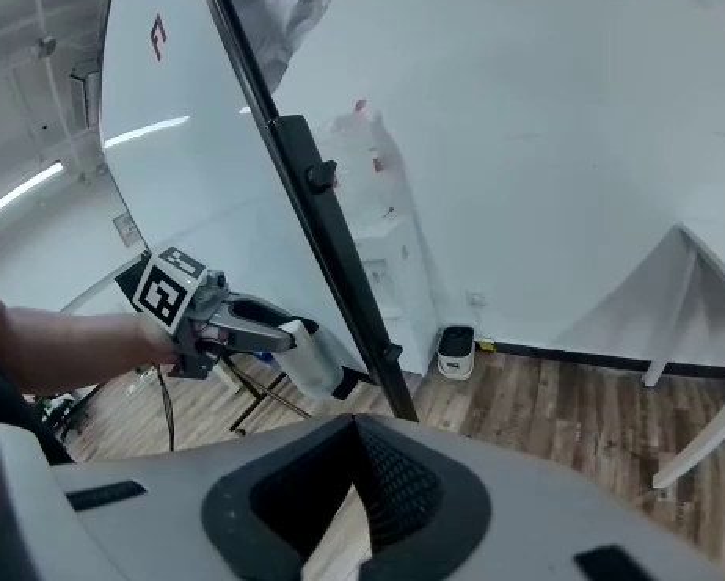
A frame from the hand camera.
Tell which is farther away: pixel (187, 424) or the eraser @ (309, 352).
Pixel (187, 424)
What's nearer the camera in this picture, pixel (247, 365) or pixel (496, 299)?
Pixel (496, 299)
Which is closer to where the photo was taken from, pixel (189, 405) or pixel (441, 126)?
Pixel (441, 126)
Straight-line distance, the eraser @ (309, 352) to pixel (187, 424)?
Approximately 82.2 inches
In this picture, how far from the camera is pixel (391, 256)?
Approximately 40.1 inches
Please report the distance between the lens and pixel (501, 186).
Approximately 32.9 inches
What distance is there between pixel (189, 405) and pixel (441, 126)?
Approximately 105.2 inches
